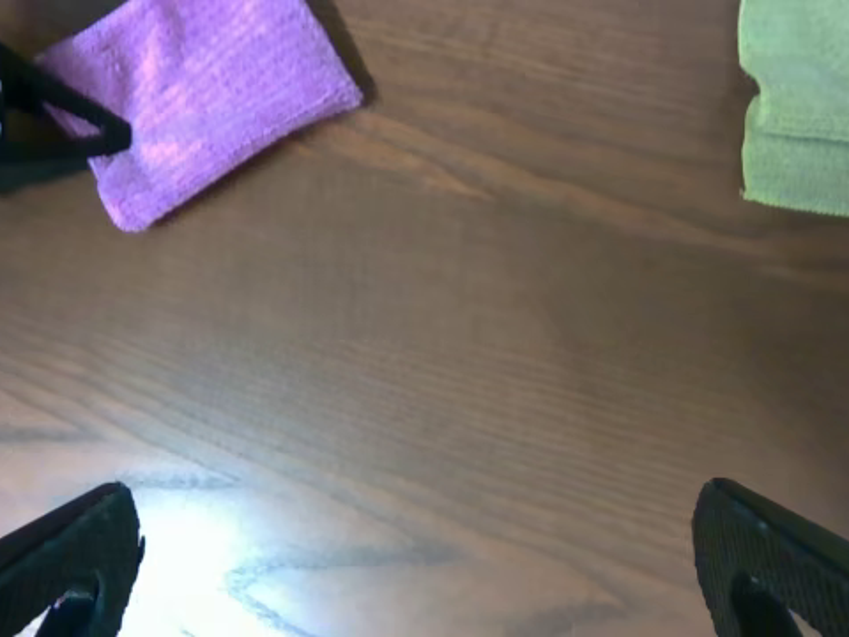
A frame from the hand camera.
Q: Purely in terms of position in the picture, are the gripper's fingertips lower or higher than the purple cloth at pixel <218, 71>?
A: lower
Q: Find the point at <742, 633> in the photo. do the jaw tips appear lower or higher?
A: higher
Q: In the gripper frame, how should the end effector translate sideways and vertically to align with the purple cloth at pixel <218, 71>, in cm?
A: 10.3 cm left, 6.3 cm up
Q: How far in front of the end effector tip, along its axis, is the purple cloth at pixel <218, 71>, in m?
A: 0.260 m
